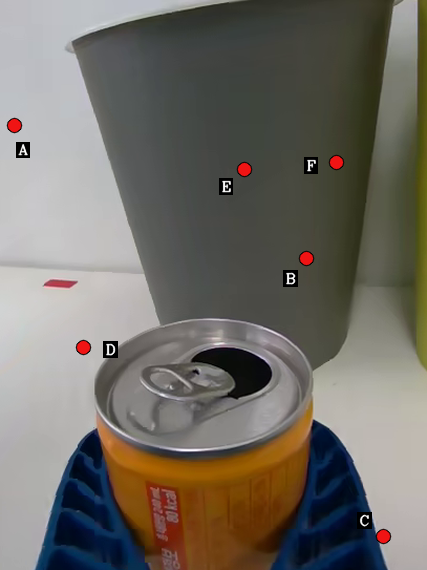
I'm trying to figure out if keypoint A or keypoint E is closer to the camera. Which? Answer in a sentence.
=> That's keypoint E.
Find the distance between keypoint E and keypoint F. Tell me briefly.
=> Somewhere around 5.3 cm.
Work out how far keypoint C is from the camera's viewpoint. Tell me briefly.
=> 18.7 cm, roughly.
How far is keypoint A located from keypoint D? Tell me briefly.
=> Close to 29.0 cm.
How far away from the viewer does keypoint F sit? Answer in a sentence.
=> Its depth is about 23.1 cm.
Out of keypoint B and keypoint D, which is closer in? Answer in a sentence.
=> Keypoint B is closest.
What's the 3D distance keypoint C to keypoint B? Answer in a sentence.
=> The distance is about 15.0 cm.
